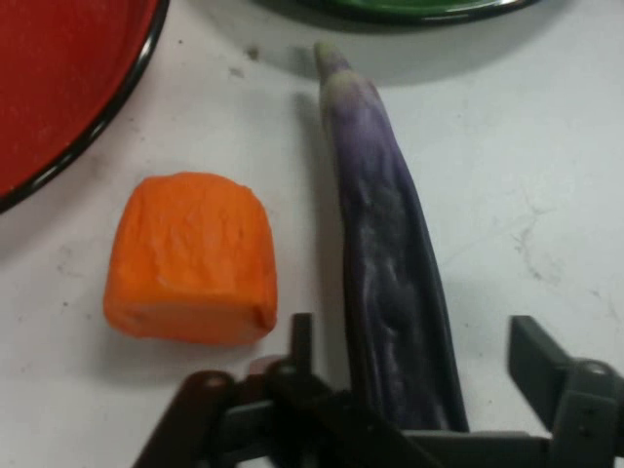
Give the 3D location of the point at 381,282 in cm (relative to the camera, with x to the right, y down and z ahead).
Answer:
(2.4, 1.7, 20.4)

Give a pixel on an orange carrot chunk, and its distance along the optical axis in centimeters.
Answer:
(189, 259), 19.1 centimeters

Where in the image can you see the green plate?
[409, 9]

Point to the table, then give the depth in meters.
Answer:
[547, 165], 0.248 meters

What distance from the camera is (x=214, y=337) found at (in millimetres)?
212

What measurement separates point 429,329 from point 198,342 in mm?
84

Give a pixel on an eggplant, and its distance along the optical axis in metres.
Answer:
[382,235], 0.211 metres

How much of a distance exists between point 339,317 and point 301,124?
85mm

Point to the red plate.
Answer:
(58, 87)

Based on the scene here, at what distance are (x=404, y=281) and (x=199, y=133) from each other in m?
0.113

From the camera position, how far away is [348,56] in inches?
10.36

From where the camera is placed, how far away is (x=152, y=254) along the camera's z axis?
0.191 m

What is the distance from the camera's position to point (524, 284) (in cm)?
23.4

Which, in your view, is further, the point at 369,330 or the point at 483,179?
the point at 483,179

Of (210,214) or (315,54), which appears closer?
(210,214)

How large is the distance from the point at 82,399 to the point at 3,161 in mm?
107

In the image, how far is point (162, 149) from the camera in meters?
0.254

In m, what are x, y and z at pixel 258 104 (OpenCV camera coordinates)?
(-0.024, -0.056, 0.258)

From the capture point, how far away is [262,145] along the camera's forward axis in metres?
0.253

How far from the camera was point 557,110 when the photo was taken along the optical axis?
10.03 inches

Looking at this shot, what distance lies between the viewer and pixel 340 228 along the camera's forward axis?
0.242 m

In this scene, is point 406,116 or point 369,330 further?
point 406,116
